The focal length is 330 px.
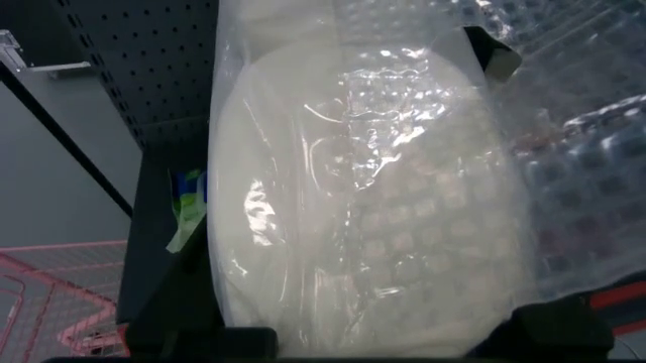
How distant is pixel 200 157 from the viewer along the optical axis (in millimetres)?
504

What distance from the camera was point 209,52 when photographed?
17.55 inches

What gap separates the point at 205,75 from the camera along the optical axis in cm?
46.7

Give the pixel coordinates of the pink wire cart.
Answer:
[50,301]
